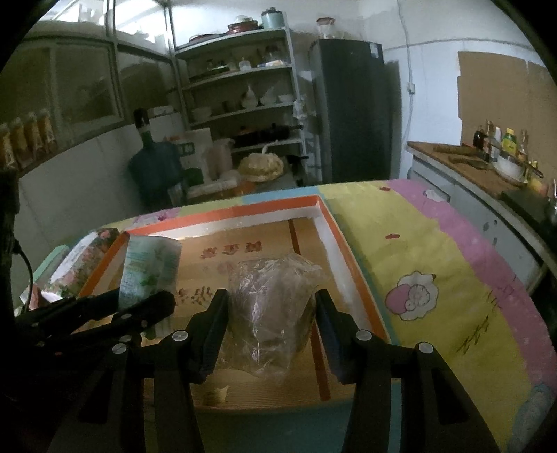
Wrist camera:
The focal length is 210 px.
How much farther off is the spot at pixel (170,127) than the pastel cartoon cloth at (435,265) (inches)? About 45.7in
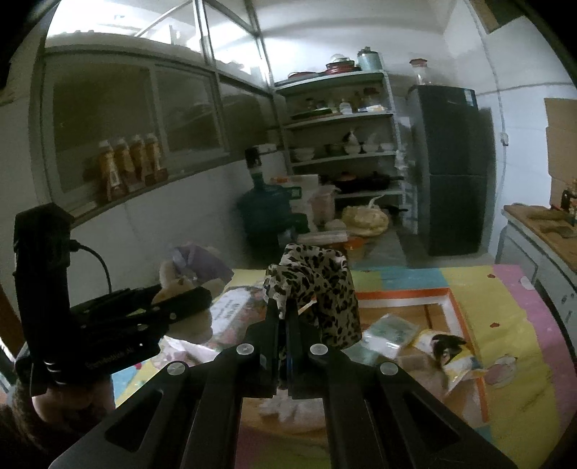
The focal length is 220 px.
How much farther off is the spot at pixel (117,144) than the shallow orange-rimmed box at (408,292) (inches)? About 6.5in
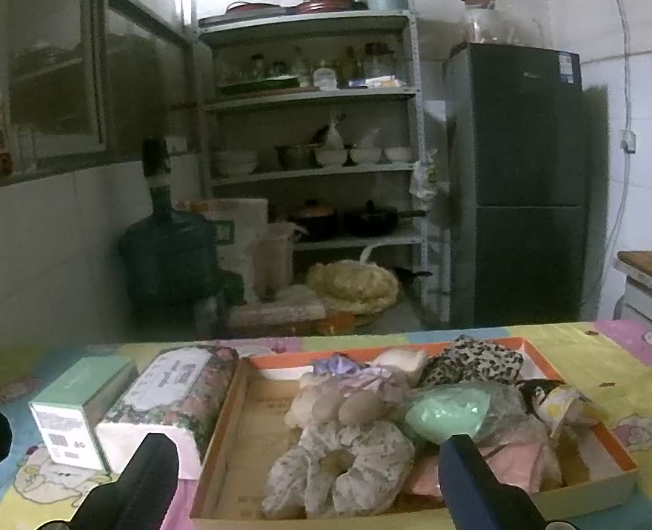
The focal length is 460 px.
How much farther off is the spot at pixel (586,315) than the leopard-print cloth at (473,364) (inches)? About 69.8in
